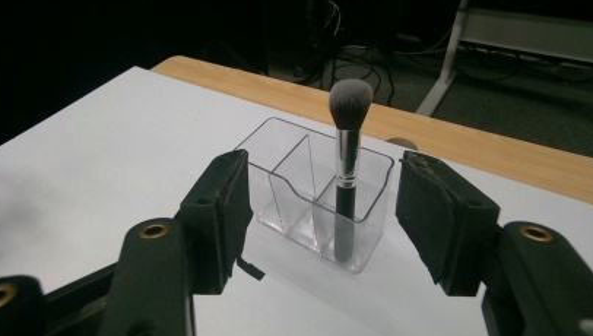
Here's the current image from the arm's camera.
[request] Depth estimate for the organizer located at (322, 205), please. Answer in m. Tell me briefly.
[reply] 0.269 meters.
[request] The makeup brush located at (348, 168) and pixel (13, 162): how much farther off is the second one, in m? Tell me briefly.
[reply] Something like 0.215 meters.
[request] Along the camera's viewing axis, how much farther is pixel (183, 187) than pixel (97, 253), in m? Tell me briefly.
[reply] That's about 0.054 meters.
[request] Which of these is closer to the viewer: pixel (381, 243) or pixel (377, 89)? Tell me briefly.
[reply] Pixel (381, 243) is closer.
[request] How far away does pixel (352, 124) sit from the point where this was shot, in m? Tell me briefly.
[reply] 0.240 meters from the camera.
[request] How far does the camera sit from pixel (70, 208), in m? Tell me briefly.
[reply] Close to 0.397 meters.
